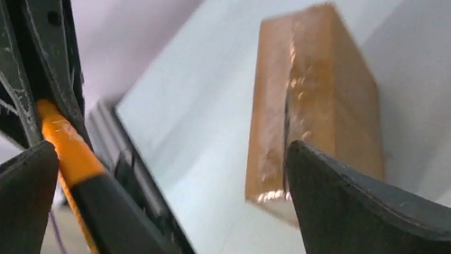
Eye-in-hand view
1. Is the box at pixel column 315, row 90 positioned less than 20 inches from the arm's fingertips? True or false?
True.
